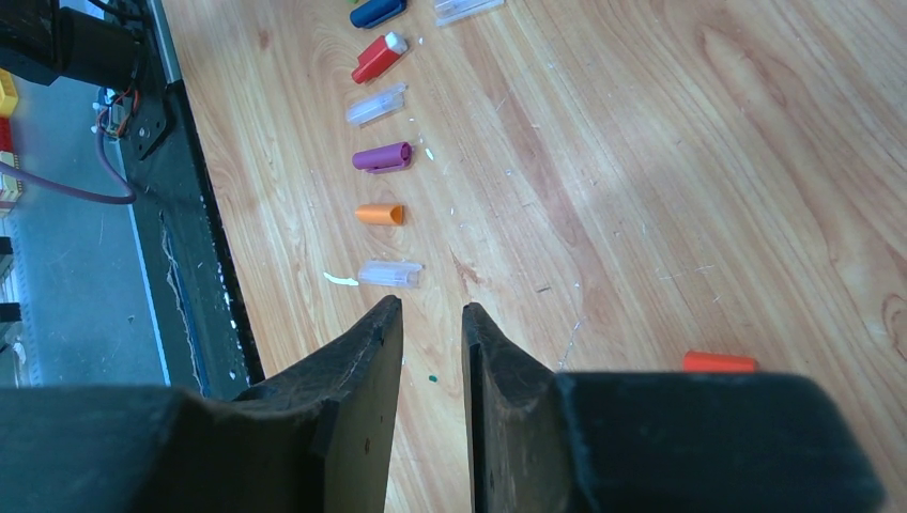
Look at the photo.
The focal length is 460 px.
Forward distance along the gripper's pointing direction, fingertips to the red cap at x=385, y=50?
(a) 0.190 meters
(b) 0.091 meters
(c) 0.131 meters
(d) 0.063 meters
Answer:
a
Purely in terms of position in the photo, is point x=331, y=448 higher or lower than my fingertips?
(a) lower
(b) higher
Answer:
a
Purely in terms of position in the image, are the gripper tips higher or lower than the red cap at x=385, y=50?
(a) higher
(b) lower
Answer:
b
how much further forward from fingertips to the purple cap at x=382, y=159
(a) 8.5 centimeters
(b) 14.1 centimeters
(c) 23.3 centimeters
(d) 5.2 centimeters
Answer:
b
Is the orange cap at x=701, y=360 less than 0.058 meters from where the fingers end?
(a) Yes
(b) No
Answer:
b
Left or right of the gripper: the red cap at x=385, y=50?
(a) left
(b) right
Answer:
a
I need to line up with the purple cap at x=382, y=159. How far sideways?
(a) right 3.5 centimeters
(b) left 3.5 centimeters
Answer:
b
